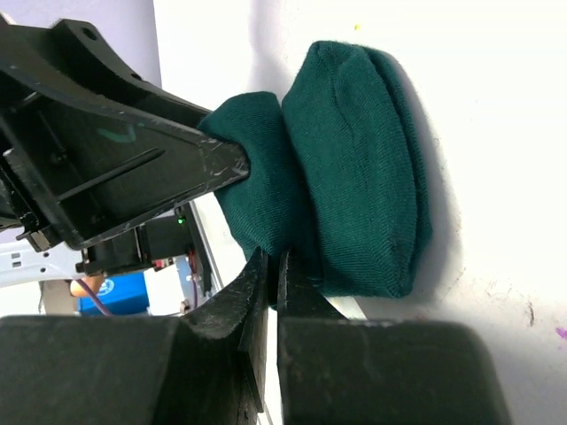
From the lens, point x=257, y=255 is about 13 cm away.
The segment joining point x=257, y=255 and point x=27, y=202 has a length of 10 cm.
Of point x=120, y=265 and point x=535, y=283, the one with the larger depth is point x=120, y=265.
